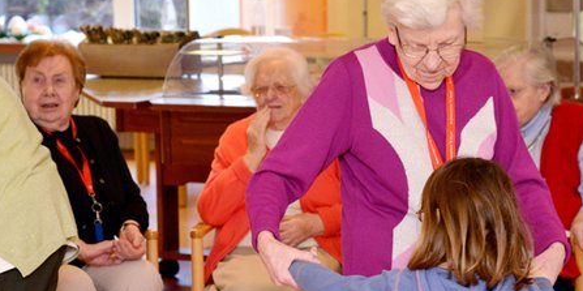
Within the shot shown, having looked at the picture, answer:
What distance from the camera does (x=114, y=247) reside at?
3545mm

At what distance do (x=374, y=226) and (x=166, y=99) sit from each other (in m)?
3.00

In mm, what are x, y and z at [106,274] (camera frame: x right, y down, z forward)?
(-505, 352, 3553)

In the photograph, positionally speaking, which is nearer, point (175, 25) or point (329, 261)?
point (329, 261)

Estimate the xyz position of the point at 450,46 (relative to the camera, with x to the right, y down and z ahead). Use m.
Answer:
(0.29, -0.18, 2.34)

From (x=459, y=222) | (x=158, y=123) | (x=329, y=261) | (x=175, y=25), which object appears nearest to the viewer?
(x=459, y=222)

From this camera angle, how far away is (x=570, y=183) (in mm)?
3689

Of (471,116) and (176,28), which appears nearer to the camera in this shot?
(471,116)

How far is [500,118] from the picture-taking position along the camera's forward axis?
7.97ft

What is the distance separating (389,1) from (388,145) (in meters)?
0.26

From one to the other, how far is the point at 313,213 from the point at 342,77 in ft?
4.51

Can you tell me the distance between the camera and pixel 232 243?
375 cm

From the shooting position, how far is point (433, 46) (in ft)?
7.66

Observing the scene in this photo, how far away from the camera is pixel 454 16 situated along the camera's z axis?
236cm

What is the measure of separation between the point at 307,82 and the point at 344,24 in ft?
12.8

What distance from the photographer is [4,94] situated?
8.72ft

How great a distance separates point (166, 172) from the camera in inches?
209

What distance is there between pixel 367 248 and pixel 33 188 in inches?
29.5

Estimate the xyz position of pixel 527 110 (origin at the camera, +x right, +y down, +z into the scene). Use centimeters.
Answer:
(67, -10, 367)

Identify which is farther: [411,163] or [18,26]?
[18,26]

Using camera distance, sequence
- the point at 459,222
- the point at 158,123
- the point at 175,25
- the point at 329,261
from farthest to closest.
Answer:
the point at 175,25 > the point at 158,123 > the point at 329,261 > the point at 459,222

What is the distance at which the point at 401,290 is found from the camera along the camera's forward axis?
222 centimetres

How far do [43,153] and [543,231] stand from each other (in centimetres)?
106
